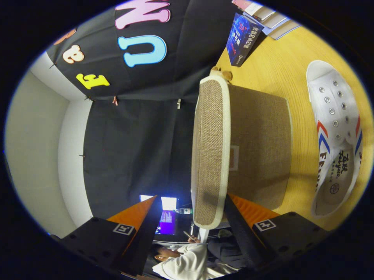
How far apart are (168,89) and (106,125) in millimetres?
774

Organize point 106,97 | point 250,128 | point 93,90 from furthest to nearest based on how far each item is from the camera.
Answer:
point 106,97
point 93,90
point 250,128

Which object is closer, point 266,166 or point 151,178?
point 266,166

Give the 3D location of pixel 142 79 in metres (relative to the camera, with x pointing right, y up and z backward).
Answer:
(-0.376, 0.585, -0.909)

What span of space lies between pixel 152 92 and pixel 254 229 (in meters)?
1.29

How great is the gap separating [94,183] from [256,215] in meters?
1.62

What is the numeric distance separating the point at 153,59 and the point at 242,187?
0.92m

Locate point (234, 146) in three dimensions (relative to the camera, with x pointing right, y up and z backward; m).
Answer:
(0.063, -0.010, -0.163)

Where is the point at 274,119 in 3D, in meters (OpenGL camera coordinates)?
(0.151, 0.044, -0.184)

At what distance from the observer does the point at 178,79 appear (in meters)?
0.94

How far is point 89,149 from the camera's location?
3.767 feet

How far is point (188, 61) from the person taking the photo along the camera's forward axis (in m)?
0.71

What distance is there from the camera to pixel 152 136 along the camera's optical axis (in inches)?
44.79

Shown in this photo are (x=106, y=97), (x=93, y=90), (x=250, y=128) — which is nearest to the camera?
(x=250, y=128)

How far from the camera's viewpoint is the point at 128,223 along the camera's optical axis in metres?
0.07

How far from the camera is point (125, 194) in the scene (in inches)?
43.30

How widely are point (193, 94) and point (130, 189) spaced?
1.21m

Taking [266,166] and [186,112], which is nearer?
[266,166]

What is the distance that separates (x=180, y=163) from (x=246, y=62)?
99.3cm

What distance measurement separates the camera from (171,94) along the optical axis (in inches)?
44.20

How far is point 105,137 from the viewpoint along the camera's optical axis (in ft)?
3.79

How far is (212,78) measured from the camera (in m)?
0.14

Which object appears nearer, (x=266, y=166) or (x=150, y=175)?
(x=266, y=166)
